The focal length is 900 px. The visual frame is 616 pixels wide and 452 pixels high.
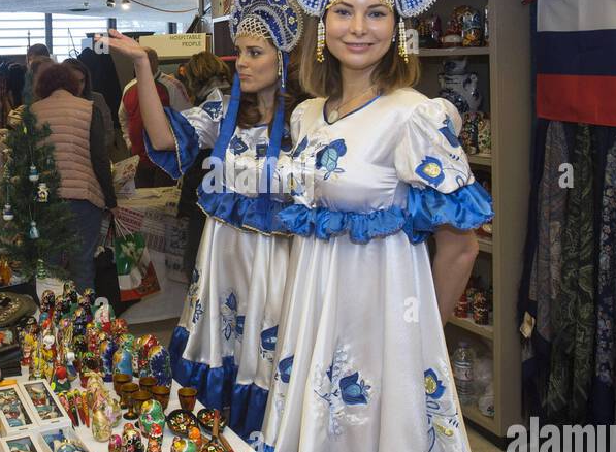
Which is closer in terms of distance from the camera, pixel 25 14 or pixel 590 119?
pixel 590 119

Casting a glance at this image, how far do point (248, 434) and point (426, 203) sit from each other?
1.19 meters

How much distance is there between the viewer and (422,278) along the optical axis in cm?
251

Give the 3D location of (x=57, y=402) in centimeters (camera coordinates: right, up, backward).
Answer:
(-65, -46, -230)

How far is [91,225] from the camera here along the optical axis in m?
4.77

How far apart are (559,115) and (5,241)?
2258 millimetres

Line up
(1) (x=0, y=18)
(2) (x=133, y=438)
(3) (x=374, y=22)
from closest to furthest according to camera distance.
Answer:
1. (2) (x=133, y=438)
2. (3) (x=374, y=22)
3. (1) (x=0, y=18)

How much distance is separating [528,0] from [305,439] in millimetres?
2117

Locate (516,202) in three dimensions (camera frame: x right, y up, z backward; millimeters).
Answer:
(870, 97, -3842)

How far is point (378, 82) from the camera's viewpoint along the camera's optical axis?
8.42 feet

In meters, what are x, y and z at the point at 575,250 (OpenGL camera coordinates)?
(1.03, -0.09, -3.56)

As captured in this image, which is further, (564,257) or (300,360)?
(564,257)

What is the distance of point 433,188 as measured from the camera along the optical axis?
2.40 metres

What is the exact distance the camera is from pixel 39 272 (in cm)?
346

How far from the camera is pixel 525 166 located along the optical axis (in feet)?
12.7

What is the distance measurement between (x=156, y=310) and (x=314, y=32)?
3364mm

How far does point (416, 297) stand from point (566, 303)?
1.35 meters

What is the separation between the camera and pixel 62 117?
15.0 feet

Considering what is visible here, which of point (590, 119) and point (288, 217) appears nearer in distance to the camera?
point (288, 217)

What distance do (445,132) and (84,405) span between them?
118 cm

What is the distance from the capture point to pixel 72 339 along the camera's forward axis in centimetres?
258

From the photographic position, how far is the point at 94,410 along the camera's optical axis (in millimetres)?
2178

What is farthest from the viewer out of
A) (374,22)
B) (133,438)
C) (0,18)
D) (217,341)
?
(0,18)
